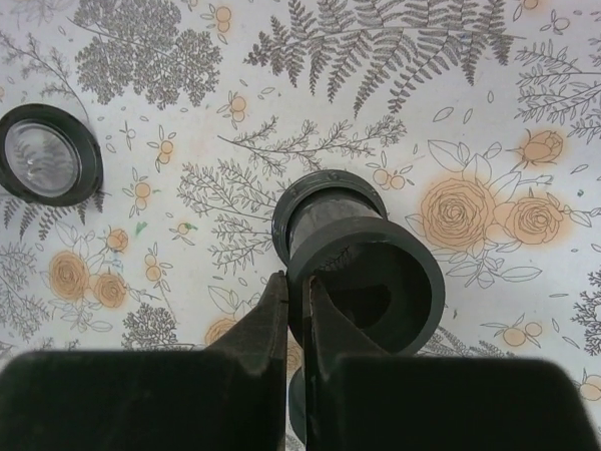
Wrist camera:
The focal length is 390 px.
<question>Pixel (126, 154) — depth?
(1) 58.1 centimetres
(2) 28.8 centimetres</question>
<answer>2</answer>
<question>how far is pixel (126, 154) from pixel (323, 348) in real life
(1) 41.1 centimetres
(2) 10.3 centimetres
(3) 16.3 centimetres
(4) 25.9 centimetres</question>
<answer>4</answer>
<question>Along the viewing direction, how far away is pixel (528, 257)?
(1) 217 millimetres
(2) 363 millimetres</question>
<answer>1</answer>
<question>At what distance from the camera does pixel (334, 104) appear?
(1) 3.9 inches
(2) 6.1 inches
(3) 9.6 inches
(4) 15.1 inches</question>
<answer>3</answer>
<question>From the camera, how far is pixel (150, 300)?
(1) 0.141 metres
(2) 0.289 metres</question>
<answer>2</answer>
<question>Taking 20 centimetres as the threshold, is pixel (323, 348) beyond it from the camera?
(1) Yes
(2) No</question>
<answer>2</answer>
